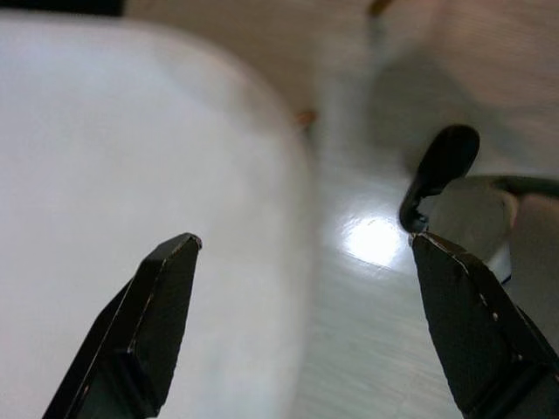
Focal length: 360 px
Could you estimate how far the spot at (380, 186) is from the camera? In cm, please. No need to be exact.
~61 cm

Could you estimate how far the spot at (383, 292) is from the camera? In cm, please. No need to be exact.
~65 cm

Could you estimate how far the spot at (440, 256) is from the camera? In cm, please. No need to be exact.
~10 cm

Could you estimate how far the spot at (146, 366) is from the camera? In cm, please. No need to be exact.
~7 cm

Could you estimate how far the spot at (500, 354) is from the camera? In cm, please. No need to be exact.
~7 cm

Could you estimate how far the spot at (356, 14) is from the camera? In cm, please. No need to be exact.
~56 cm

